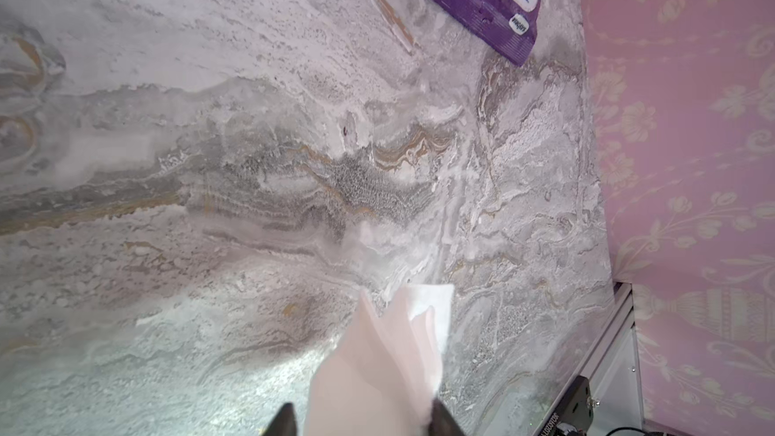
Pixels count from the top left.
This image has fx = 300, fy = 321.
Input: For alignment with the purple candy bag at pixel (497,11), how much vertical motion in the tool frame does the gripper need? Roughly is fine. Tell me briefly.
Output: Approximately 5 in up.
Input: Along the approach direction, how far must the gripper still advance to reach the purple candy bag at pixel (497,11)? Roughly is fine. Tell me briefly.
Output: Roughly 9 in ahead of the tips.
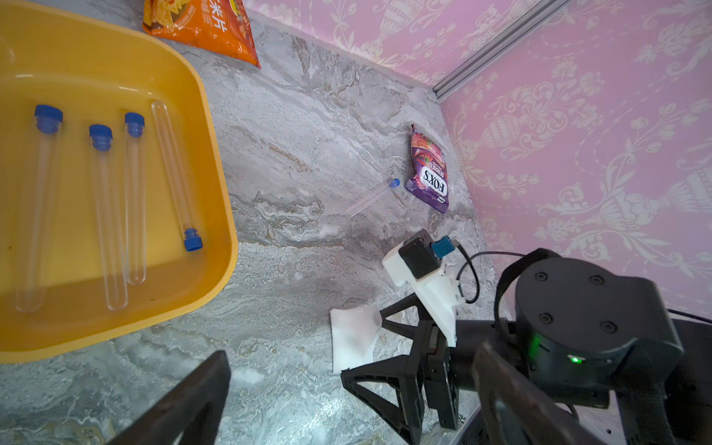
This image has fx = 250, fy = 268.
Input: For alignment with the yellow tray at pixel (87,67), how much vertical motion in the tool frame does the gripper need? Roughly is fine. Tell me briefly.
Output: Approximately 4 in up.
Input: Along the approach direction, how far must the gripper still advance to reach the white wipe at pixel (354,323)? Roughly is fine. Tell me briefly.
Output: Roughly 8 in ahead of the tips.
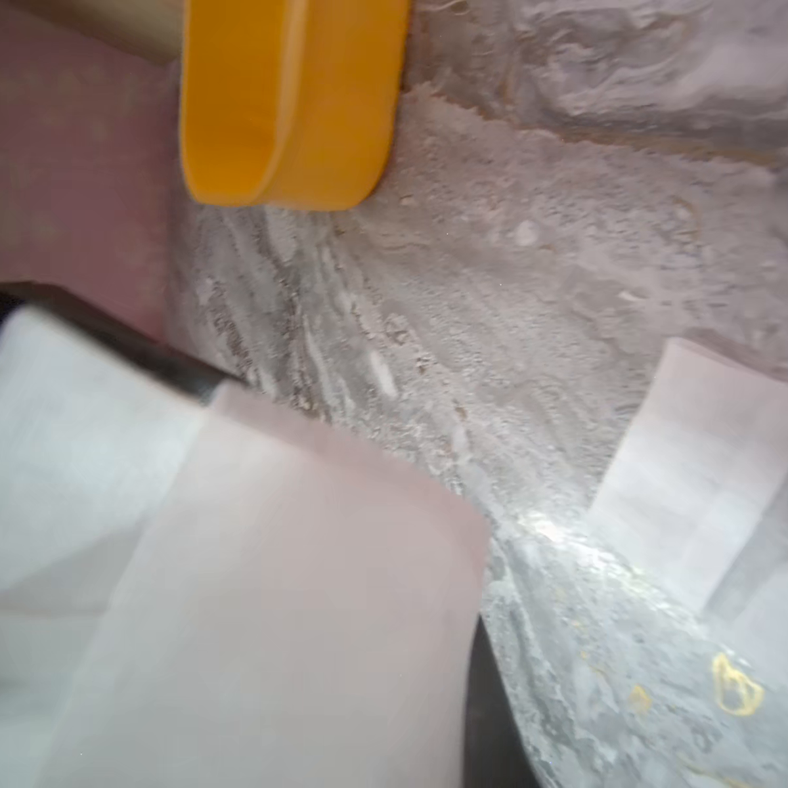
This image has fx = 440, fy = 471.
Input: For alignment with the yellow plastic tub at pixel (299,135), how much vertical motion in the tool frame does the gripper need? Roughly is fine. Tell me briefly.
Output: Approximately 4 in up.
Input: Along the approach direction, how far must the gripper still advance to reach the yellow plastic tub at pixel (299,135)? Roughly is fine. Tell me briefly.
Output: Roughly 6 in ahead of the tips.
